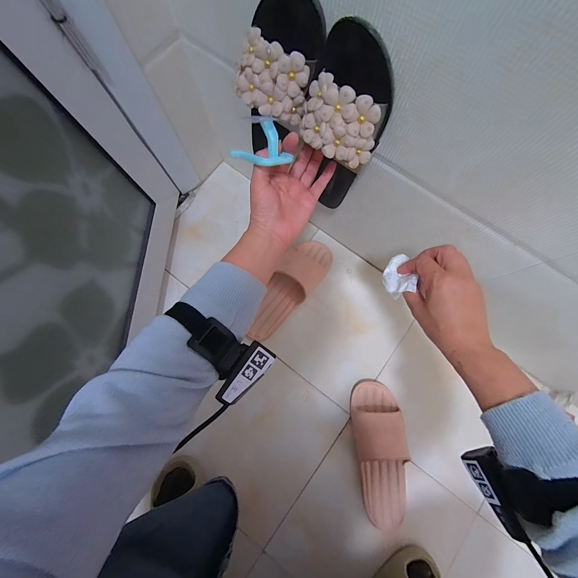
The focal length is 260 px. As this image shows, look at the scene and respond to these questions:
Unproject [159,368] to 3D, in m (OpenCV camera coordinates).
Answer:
(-0.116, 0.071, 0.231)

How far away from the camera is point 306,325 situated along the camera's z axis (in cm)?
58.0

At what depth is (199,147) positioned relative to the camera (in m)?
0.557

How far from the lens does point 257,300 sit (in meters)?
0.296

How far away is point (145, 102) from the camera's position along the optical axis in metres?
0.418

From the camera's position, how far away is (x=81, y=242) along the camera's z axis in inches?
13.97

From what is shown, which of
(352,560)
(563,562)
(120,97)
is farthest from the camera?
(352,560)

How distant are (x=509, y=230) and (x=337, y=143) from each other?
578mm

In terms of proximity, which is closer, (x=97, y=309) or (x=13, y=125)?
(x=13, y=125)

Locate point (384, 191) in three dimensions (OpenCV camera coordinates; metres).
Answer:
(0.190, -0.193, 0.511)

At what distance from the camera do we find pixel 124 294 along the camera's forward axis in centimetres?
45.2

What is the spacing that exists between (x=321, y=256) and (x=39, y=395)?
527 mm

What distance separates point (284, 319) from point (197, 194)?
0.381 m

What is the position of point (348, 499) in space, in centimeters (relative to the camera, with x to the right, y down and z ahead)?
(11.8, 42.1, 51.3)

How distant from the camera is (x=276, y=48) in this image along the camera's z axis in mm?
262

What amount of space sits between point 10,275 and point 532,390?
0.524 meters

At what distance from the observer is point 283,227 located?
0.330 m

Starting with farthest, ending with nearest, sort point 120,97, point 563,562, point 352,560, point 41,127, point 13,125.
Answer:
point 352,560
point 120,97
point 41,127
point 13,125
point 563,562

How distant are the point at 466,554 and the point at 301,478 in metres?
0.419

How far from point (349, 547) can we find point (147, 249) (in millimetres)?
705

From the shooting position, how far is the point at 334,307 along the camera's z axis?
23.58 inches

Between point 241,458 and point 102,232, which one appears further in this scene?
point 241,458

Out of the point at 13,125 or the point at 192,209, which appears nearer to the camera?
the point at 13,125
